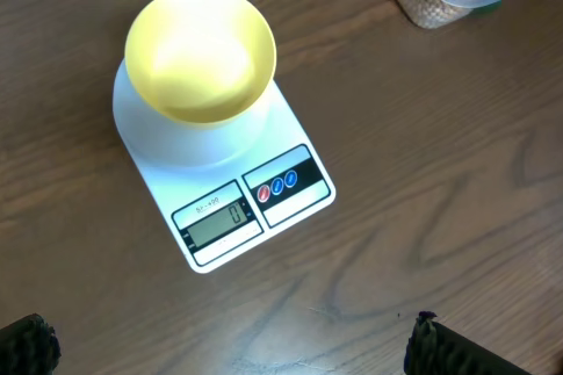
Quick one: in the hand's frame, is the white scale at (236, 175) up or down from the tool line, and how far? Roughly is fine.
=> Down by 5 centimetres
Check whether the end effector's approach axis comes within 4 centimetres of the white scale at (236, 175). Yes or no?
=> No
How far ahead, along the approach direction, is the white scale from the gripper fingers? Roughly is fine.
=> 25 centimetres
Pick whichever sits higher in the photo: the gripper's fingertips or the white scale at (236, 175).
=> The white scale at (236, 175)
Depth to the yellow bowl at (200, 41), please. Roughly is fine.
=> 34 centimetres
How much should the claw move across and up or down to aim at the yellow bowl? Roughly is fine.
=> Left by 3 centimetres, up by 6 centimetres
